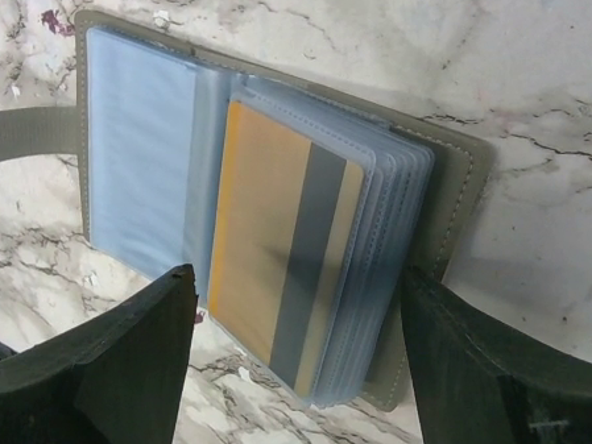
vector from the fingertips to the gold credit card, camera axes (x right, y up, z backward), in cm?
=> (-0.1, 2.4, 0.3)
